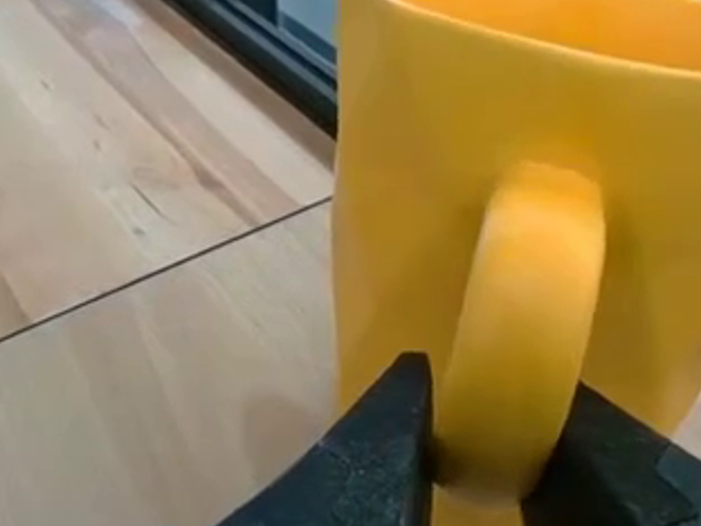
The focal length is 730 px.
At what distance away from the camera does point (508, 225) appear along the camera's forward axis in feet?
0.27

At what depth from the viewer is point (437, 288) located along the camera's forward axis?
0.11 m

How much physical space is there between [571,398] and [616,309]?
0.097 feet

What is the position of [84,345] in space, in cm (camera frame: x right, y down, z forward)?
(-6.8, 2.1, 19.4)

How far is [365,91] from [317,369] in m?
0.11

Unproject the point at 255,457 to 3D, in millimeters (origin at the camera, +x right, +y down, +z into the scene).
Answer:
(-22, 46, 174)

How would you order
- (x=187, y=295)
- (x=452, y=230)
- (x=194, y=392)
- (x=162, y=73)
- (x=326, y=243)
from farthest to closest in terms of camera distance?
(x=162, y=73), (x=326, y=243), (x=187, y=295), (x=194, y=392), (x=452, y=230)

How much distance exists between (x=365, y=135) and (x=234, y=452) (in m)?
0.10

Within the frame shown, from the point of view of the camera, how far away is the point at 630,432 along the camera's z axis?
0.07 m

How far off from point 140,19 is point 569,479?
0.42 meters

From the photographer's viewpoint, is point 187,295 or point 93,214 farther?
point 93,214

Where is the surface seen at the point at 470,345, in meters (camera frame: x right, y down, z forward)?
(0.014, 0.009, 0.080)

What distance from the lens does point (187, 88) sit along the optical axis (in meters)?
0.38

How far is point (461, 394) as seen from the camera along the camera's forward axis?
0.264 ft

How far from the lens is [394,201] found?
107mm

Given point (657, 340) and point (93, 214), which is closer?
point (657, 340)

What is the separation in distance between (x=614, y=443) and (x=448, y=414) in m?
0.02

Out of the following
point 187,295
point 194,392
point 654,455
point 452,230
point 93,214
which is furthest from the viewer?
point 93,214

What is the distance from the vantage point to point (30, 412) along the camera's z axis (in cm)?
17.8

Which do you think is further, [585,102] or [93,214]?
[93,214]

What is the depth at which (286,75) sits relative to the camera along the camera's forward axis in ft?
1.24

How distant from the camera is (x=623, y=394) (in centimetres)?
11.5
